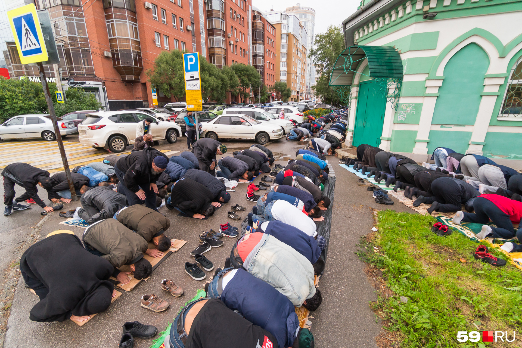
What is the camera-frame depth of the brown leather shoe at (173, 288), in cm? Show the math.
Edges: (161, 281), (182, 294)
Real span across the line of sight ≈ 30.9 cm
Span in pixels = √((182 − 161)² + (294 − 281)²) = 25 px
Focal length ≈ 230 px
Depth = focal length × real span ÷ span in pixels = 230 × 30.9 ÷ 25 = 284.3 cm
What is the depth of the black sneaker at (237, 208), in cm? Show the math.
Edges: (230, 208), (245, 207)
Real span across the line of sight ≈ 33.5 cm
Span in pixels = √((245 − 230)² + (208 − 207)²) = 15 px
Depth = focal length × real span ÷ span in pixels = 230 × 33.5 ÷ 15 = 513.7 cm
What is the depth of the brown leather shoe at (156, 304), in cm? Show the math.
Edges: (141, 297), (168, 307)
Real span across the line of sight ≈ 33.4 cm
Span in pixels = √((168 − 141)² + (307 − 297)²) = 29 px
Depth = focal length × real span ÷ span in pixels = 230 × 33.4 ÷ 29 = 264.9 cm
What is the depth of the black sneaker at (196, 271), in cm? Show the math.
Edges: (186, 261), (202, 279)
Real span across the line of sight ≈ 33.1 cm
Span in pixels = √((202 − 186)² + (279 − 261)²) = 24 px
Depth = focal length × real span ÷ span in pixels = 230 × 33.1 ÷ 24 = 317.2 cm
